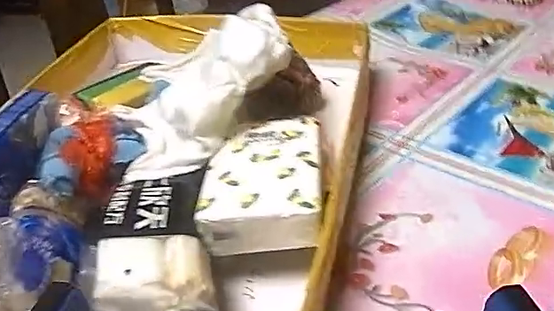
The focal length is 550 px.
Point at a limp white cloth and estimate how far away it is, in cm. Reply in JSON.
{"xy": [187, 122], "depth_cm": 28.6}
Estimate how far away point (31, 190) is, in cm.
25.0
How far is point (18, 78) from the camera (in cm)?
255.4
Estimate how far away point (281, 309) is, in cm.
23.8
